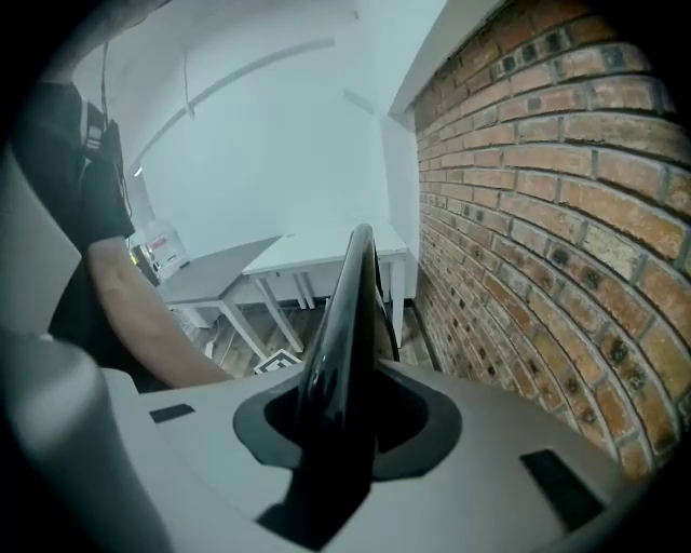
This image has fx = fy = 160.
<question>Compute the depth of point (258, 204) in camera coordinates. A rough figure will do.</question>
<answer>104 centimetres.</answer>
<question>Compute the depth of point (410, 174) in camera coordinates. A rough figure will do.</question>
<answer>84 centimetres.</answer>
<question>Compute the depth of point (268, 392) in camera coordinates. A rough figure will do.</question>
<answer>6 centimetres.</answer>
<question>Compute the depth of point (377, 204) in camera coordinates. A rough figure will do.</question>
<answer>99 centimetres.</answer>
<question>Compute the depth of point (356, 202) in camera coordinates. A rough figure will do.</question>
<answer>100 centimetres.</answer>
